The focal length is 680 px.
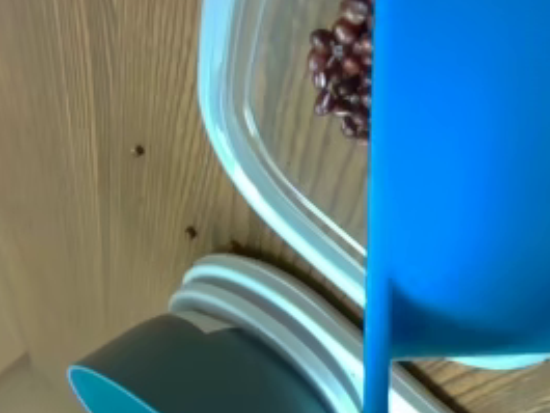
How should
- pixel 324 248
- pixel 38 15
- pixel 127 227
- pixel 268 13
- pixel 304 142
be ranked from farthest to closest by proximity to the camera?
1. pixel 127 227
2. pixel 38 15
3. pixel 304 142
4. pixel 324 248
5. pixel 268 13

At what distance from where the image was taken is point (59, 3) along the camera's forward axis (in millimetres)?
357

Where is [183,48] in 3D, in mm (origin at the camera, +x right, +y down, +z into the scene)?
(-38, -69, 310)

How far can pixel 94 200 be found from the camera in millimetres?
495

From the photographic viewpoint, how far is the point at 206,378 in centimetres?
32.2

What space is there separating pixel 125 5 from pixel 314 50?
158 mm

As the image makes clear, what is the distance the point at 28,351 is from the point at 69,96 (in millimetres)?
729

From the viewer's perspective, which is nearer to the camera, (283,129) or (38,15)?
(283,129)

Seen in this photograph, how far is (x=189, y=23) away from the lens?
29.5cm

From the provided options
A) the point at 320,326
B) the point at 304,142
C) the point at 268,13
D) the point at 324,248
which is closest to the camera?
the point at 268,13

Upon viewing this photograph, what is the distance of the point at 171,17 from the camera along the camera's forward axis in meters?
0.30

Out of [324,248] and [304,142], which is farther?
[304,142]

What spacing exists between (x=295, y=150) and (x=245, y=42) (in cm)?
13.4

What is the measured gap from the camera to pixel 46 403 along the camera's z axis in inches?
44.05

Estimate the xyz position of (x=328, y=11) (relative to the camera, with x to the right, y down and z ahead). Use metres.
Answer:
(0.015, -0.051, 0.179)

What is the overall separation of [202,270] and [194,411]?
0.324 ft

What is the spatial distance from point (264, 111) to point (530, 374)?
18.1 cm

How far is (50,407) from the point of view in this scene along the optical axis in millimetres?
1118

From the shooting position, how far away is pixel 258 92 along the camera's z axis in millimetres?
183

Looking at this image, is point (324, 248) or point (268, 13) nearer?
point (268, 13)

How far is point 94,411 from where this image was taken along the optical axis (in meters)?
0.42

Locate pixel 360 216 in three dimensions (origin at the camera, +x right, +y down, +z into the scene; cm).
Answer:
(3.9, 0.5, 30.0)

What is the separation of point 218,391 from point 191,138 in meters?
0.13
